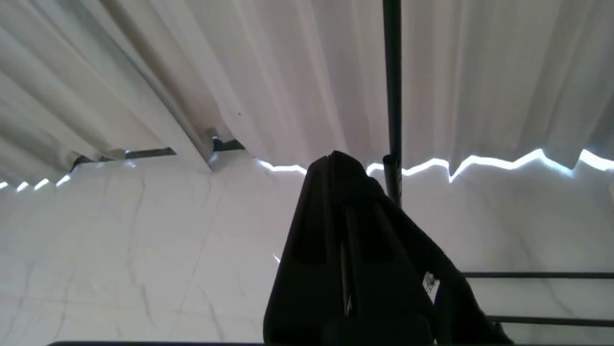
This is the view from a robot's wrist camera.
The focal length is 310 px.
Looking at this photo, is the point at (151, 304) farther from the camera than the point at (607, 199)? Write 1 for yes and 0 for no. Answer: 1
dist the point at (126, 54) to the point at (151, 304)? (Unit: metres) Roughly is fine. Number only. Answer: 1.02
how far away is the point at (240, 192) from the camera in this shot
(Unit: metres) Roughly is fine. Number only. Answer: 1.55
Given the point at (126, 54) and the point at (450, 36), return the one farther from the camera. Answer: point at (126, 54)
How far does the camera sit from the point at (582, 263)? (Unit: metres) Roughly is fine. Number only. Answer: 1.00
